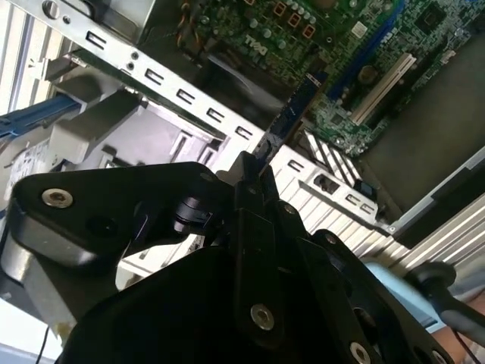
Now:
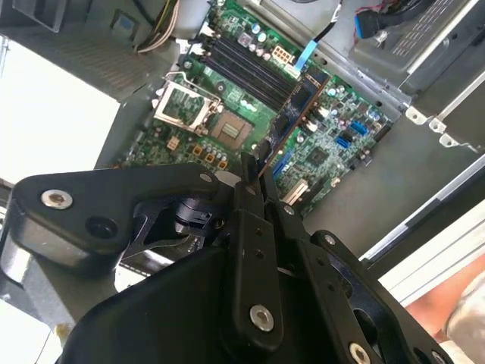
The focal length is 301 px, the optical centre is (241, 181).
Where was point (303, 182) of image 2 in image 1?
[409, 55]
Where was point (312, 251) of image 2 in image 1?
on the gripper
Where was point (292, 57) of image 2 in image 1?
out of view
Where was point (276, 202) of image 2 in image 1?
on the gripper
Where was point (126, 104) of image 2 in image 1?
out of view
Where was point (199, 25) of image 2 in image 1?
out of view
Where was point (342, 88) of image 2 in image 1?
out of view
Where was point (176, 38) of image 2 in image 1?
out of view
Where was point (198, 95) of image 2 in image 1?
out of view
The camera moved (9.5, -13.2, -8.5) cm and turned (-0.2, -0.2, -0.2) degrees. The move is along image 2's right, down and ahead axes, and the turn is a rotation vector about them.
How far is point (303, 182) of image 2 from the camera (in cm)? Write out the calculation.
Same point in image 1: (409, 55)
Lens distortion: small
Corrected for the turn = (409, 55) rotated by (0.2, 0.2, 0.2) degrees = (411, 54)
Shift in y = 54 − 182 = -128 px
Pixels from centre = 54 − 181 = -127 px
Depth = (focal length × move down − pixels from centre × move ahead) / shift = (301 × (-13.2) − (-127) × (-8.5)) / (-128) = (-3973.2 − 1079.5) / (-128) = -5052.7 / (-128) = 39.5 cm
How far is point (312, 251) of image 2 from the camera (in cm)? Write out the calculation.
Same point in image 1: it moves with the camera, so can't triangulate
Depth ≈ 9.3 cm
